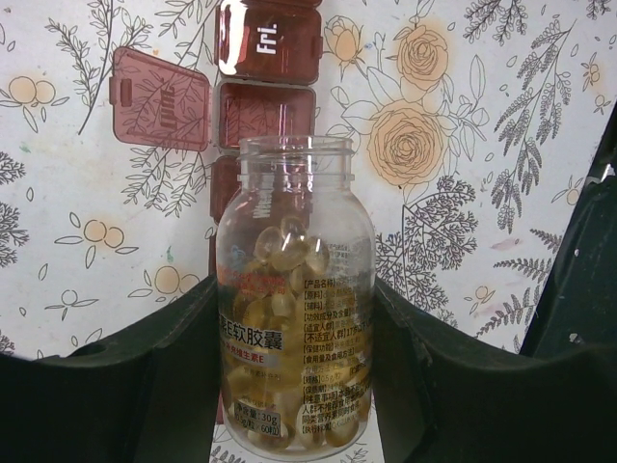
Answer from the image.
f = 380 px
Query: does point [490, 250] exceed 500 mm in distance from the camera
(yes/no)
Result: no
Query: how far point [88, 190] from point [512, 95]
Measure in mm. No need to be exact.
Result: Point [88, 190] and point [512, 95] are 205 mm apart.
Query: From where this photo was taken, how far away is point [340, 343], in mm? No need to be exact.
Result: Looking through the camera, point [340, 343] is about 105 mm away.
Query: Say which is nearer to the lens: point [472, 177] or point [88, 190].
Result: Between point [472, 177] and point [88, 190], the one that comes first in depth is point [88, 190].
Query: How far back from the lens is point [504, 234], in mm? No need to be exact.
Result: From where the picture was taken, point [504, 234] is about 200 mm away.
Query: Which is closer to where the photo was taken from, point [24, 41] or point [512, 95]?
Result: Of point [24, 41] and point [512, 95], the shallower in depth is point [24, 41].
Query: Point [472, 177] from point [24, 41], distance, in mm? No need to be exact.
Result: The estimated distance from point [24, 41] to point [472, 177] is 205 mm.
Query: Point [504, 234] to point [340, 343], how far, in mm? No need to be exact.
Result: The actual distance between point [504, 234] and point [340, 343] is close to 139 mm.
